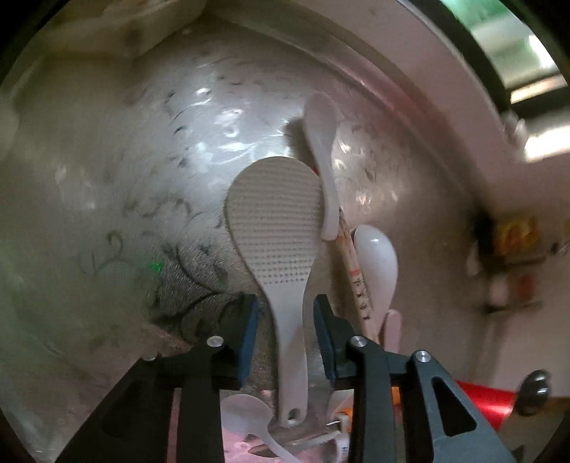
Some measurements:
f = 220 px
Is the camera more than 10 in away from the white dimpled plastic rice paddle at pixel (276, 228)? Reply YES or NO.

NO

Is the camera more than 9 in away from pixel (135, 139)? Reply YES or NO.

NO

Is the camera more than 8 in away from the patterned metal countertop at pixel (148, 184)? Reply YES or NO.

NO

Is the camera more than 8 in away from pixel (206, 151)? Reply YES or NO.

NO

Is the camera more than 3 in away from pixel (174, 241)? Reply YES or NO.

YES

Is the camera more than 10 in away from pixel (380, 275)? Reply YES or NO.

NO

